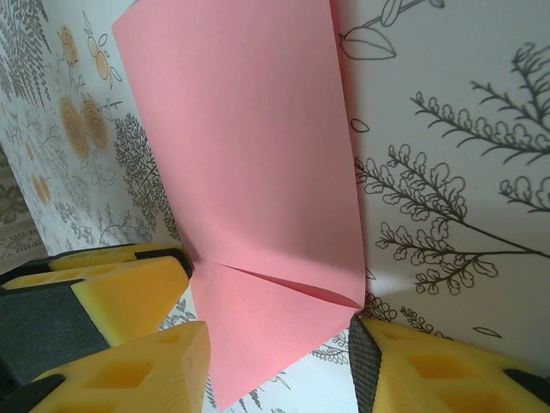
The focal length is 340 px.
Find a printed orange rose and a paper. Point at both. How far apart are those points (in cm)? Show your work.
Printed orange rose: at (73, 125), depth ≈ 21.2 cm
Paper: at (235, 82), depth ≈ 9.5 cm
Offset across the image ≈ 11.9 cm
Depth offset = 21.2 − 9.5 = 11.7 cm
Straight-line distance = √(offset across the image² + depth offset²) = √(11.9² + 11.7²) = 16.7 cm
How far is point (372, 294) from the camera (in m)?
0.088
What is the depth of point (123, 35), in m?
0.129
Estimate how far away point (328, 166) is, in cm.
8.3
